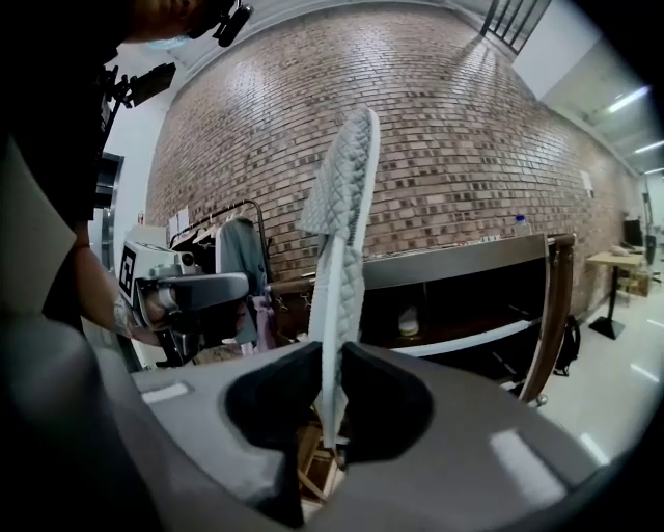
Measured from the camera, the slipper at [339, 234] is four inches away.
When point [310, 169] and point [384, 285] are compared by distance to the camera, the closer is point [384, 285].
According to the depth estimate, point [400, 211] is thirty-three inches from the camera.
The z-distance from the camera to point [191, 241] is thirty inches.
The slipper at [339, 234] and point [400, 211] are thirty-four inches apart.
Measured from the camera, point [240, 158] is forty-one inches away.
